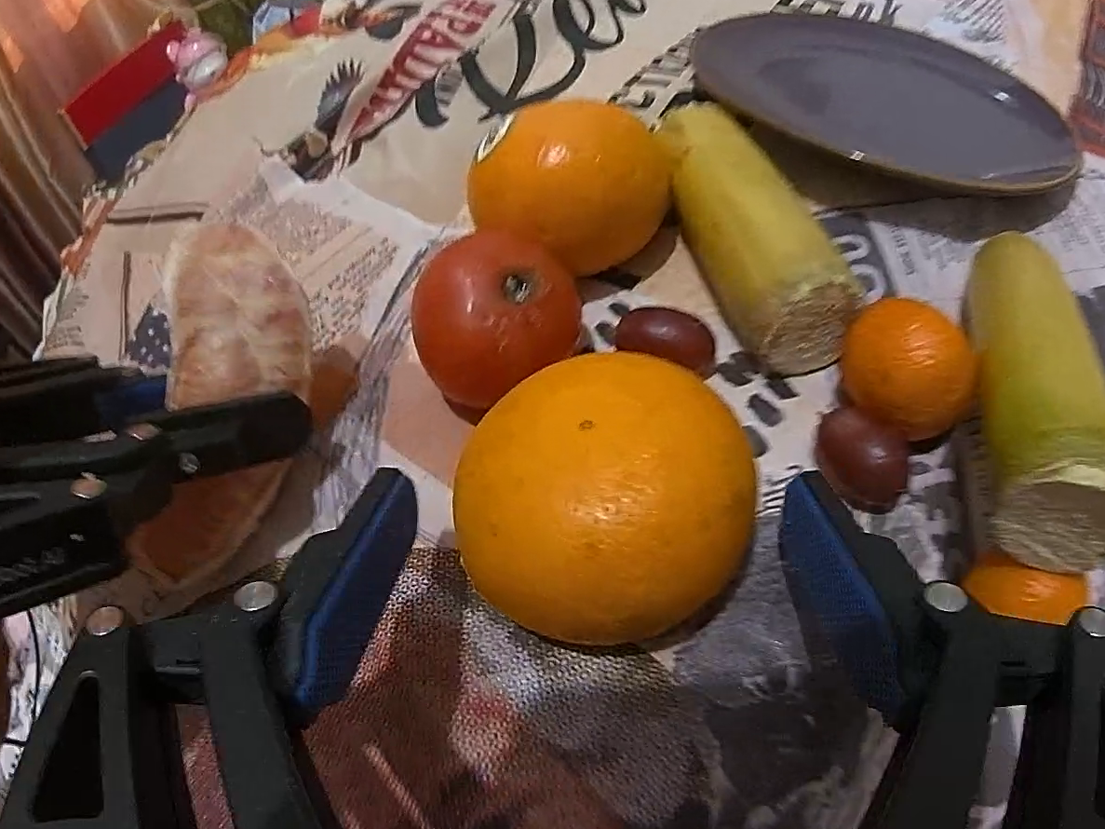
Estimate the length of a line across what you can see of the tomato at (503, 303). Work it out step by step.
Real span ≈ 4.5 cm
Endpoints: (420, 362), (561, 263)
Span in pixels = √((561 - 420)² + (362 - 263)²) = 172 px
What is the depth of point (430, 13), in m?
0.328
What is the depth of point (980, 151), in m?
0.199
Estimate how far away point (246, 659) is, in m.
0.057
